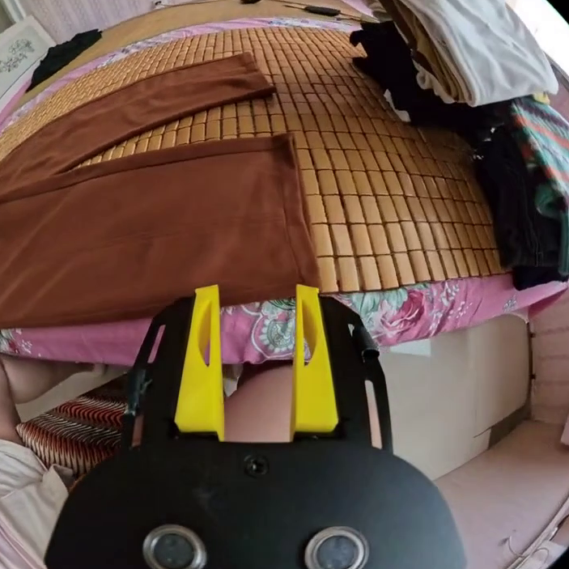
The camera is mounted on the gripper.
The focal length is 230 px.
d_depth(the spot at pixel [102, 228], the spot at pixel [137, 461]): 19.4 cm.
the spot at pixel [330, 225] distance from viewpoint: 25.8 cm.
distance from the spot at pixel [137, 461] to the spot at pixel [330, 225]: 26.3 cm.
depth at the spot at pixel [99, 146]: 26.8 cm.
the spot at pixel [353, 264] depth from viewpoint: 24.8 cm.
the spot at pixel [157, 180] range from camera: 25.3 cm.
